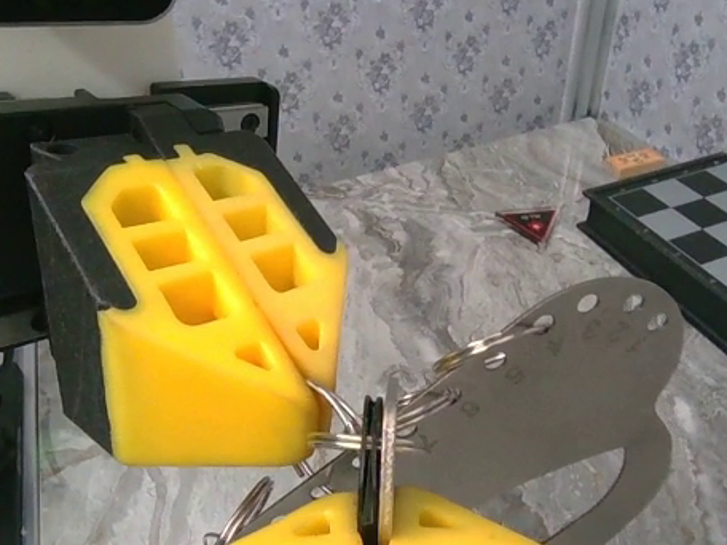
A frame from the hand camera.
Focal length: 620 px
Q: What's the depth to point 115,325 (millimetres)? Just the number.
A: 99
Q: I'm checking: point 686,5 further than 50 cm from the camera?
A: Yes.
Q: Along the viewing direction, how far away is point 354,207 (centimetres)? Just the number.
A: 69.6
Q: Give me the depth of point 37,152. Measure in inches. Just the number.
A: 4.9
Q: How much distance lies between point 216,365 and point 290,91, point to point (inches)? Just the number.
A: 25.9
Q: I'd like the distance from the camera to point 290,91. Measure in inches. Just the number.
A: 28.3
